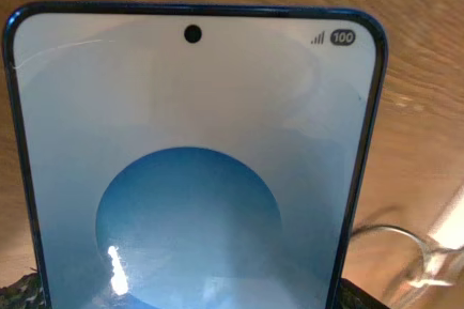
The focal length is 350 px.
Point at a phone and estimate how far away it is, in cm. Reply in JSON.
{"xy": [192, 107], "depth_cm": 7.1}
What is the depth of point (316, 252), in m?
0.086
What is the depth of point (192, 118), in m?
0.072
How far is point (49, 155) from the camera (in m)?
0.074
